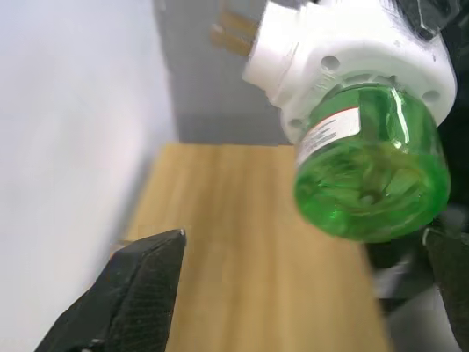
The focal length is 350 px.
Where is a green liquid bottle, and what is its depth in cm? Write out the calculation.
Position in the image: (372, 182)
Endpoints: (371, 84), (371, 241)
Size in pixels = 241 - 84 = 157 px
Real size ≈ 5.2 cm
Depth = focal length × real size / size in pixels = 350 × 5.2 / 157 = 11.6 cm
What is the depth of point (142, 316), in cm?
7.0
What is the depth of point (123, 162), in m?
0.42
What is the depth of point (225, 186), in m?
0.52
